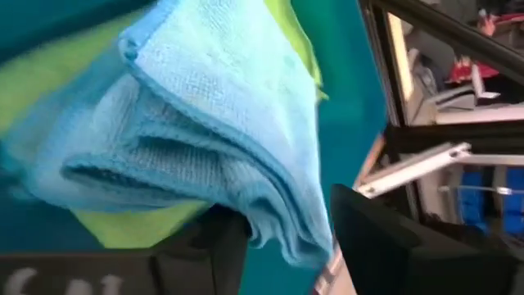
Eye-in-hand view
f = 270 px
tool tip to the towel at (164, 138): 5.3 centimetres
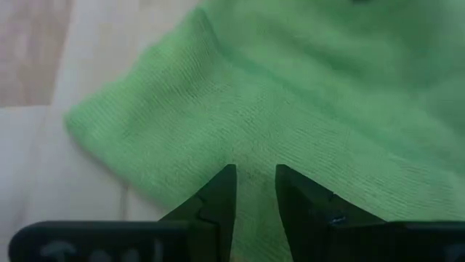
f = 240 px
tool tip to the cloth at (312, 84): 6.1 centimetres
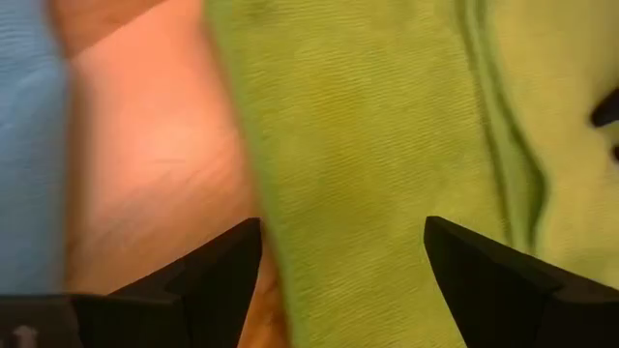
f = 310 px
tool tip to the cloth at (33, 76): 10.2 centimetres
